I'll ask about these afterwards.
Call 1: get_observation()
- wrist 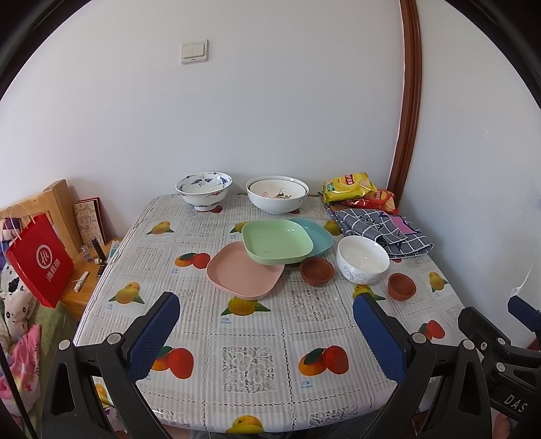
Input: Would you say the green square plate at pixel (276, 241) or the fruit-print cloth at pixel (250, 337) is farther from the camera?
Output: the green square plate
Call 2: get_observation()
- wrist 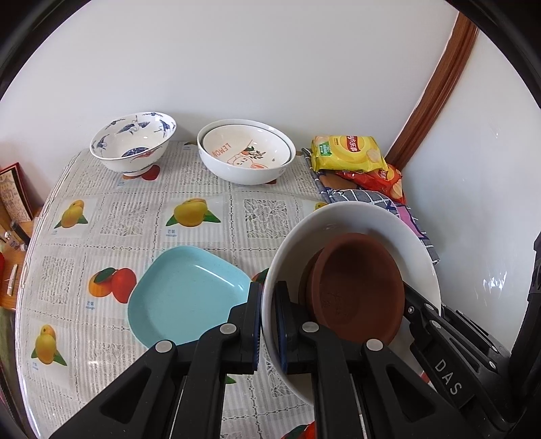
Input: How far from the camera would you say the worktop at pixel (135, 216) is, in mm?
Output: 297 mm
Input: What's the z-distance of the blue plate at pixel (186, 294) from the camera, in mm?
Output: 246 mm
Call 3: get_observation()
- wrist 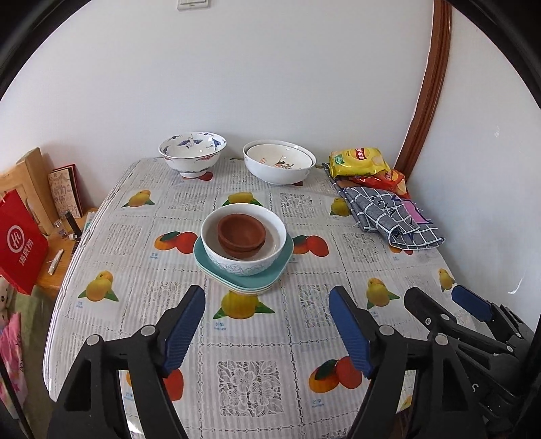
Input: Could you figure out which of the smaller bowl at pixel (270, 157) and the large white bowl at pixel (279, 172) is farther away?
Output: the smaller bowl
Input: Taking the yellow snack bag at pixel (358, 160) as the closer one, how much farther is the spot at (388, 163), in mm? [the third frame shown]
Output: 160 mm
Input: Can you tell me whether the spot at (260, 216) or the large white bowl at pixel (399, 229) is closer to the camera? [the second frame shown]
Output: the large white bowl at pixel (399, 229)
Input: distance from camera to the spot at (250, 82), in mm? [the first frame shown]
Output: 541 mm
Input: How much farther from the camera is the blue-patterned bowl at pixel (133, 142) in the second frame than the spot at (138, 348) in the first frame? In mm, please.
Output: 297 mm
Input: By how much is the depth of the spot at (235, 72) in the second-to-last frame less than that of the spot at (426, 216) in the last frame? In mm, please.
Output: 138 mm
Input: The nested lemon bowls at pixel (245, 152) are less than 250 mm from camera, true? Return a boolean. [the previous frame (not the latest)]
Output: false
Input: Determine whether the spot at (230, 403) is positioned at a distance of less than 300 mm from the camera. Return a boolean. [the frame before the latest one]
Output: true
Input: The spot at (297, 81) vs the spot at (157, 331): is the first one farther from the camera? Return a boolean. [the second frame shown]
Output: true
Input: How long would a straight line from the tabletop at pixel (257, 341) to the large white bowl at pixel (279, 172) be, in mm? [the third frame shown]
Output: 359 mm
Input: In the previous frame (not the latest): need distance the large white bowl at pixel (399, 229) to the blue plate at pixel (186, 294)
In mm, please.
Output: 244 mm
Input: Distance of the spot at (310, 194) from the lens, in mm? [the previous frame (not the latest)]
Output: 433 mm
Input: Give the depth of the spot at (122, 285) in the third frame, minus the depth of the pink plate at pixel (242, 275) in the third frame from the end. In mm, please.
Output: -142 mm
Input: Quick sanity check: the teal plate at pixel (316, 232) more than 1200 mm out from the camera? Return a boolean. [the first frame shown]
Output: false
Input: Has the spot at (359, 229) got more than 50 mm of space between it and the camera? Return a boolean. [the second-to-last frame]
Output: true
